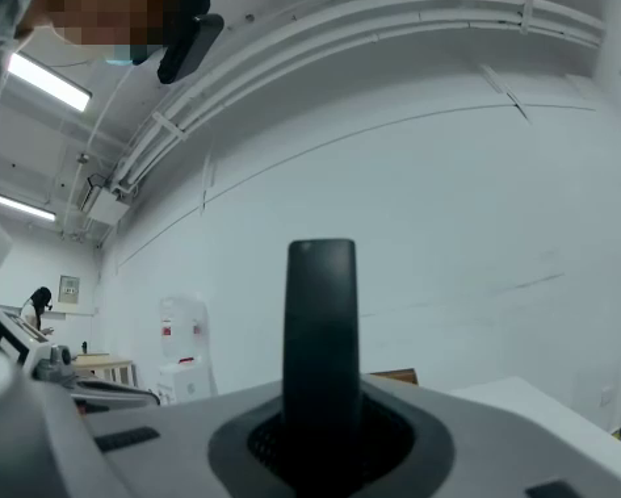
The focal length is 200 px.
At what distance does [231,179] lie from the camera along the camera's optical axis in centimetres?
162.1

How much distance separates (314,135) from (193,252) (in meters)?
1.336

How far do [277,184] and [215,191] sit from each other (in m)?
0.699

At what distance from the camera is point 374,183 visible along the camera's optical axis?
1031mm

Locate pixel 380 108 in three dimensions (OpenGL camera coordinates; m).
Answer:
(0.456, 0.992, -1.189)

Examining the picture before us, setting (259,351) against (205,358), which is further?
(205,358)

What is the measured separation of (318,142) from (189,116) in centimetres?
123.1

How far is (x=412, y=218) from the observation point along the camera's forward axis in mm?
882

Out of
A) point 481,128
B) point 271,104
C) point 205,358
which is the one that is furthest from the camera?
point 271,104

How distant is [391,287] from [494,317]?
0.480 metres

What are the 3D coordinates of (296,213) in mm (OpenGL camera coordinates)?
(-88, 216, -1202)

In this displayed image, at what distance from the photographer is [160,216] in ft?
7.048

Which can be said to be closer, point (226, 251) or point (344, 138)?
point (344, 138)

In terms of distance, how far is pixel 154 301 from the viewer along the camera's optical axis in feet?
5.721

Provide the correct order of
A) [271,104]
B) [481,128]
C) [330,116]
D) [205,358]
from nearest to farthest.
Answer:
[481,128]
[205,358]
[330,116]
[271,104]

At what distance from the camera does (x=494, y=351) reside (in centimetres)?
54.9

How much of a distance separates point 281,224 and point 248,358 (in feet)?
2.771

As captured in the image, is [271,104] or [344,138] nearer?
[344,138]

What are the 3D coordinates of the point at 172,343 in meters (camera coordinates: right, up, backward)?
(-0.931, -0.596, -1.093)

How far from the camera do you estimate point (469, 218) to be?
756 millimetres

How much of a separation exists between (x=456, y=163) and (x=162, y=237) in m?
2.676

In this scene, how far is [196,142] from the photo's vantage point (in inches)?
90.89

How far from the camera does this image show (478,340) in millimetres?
596
